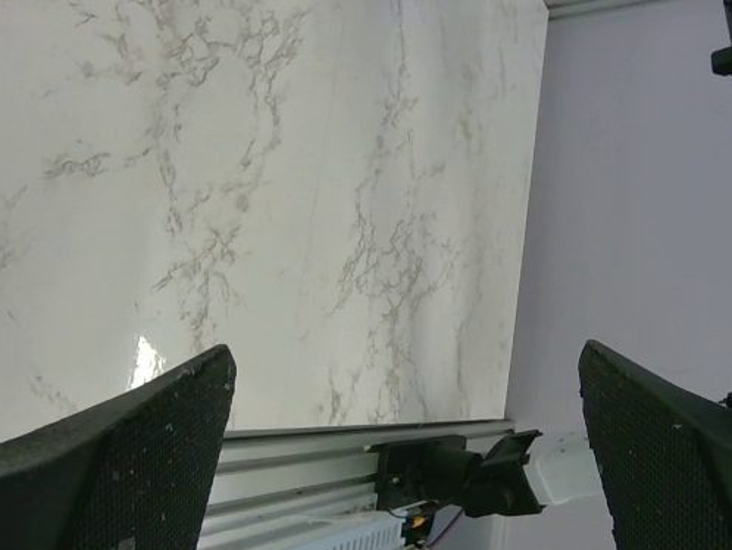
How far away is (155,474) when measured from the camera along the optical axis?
0.354 feet

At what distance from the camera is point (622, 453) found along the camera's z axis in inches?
4.52

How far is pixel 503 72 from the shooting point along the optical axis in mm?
829

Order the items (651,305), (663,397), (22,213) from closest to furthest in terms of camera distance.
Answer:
1. (663,397)
2. (22,213)
3. (651,305)

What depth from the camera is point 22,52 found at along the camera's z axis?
1.020ft

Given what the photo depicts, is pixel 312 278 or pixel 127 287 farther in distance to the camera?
pixel 312 278

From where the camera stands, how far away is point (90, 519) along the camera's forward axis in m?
0.087

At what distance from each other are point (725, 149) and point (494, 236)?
0.373 meters

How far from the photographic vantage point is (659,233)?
851 millimetres

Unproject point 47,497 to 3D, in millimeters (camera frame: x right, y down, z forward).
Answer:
(-42, 29, 77)

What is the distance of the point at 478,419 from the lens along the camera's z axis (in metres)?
0.807

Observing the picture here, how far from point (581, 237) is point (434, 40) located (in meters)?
0.428

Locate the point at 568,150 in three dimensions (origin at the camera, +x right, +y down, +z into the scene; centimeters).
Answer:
(34.3, -21.1, 95.3)

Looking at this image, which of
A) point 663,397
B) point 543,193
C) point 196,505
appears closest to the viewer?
point 663,397

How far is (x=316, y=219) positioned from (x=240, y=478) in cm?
21.9

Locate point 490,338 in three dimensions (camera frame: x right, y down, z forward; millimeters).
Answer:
(182, 93, 829)

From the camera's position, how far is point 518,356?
938 millimetres

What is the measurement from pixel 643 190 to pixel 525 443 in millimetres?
504

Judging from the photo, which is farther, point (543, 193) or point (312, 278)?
point (543, 193)

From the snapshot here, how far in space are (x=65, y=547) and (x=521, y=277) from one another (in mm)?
927

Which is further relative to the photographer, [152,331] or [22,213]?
[152,331]

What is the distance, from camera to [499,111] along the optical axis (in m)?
0.819

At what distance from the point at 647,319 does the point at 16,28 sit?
829 millimetres
